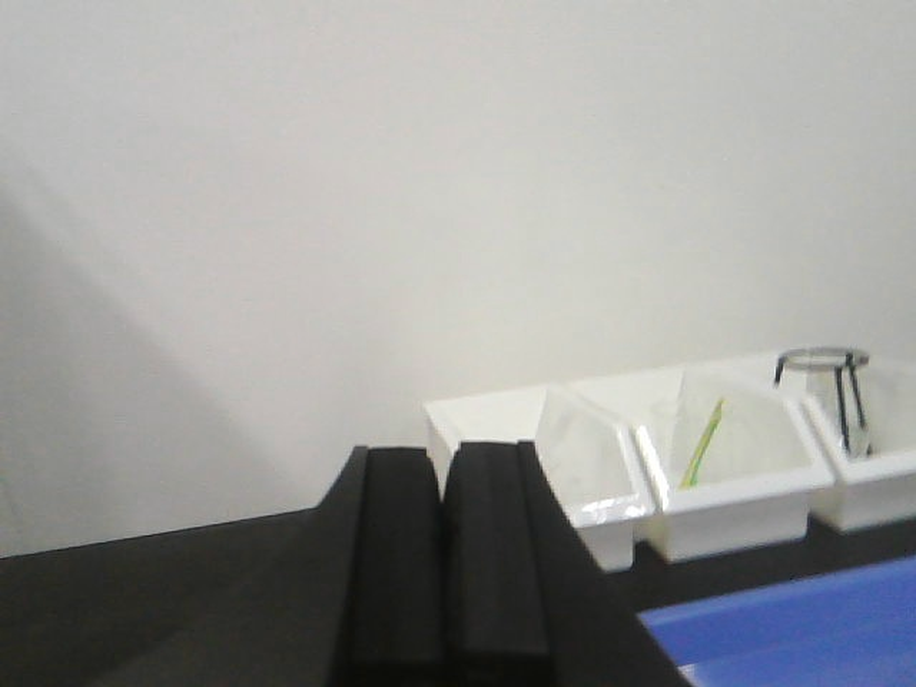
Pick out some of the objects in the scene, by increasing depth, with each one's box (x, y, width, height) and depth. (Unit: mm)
blue plastic tray: [641, 557, 275, 130]; 476 mm
white plastic storage bin: [711, 352, 205, 179]; 617 mm
white plastic storage bin: [427, 386, 227, 184]; 657 mm
white plastic storage bin: [571, 366, 262, 195]; 660 mm
green stick: [680, 398, 44, 90]; 683 mm

